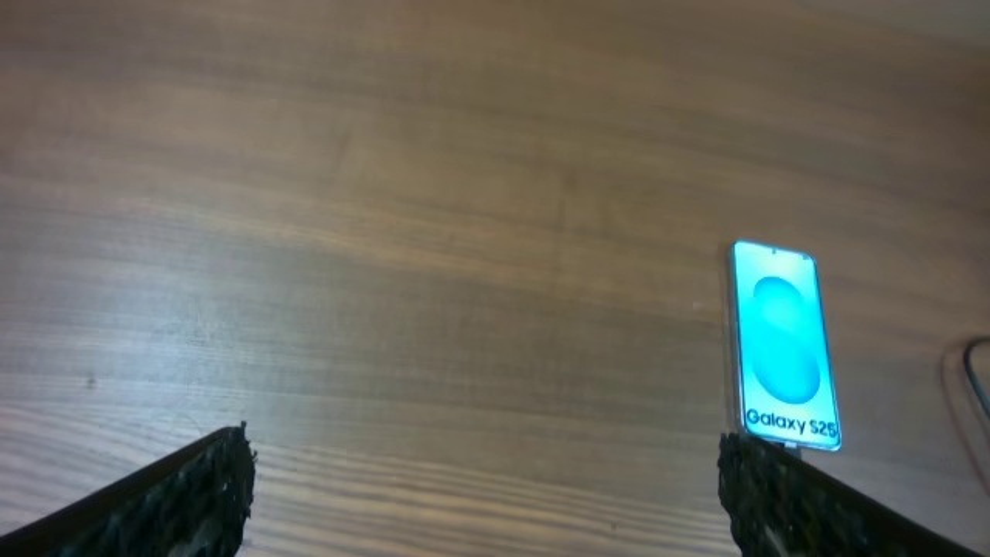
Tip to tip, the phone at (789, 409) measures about 5.7 in.
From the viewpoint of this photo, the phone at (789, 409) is 13.2 in away.
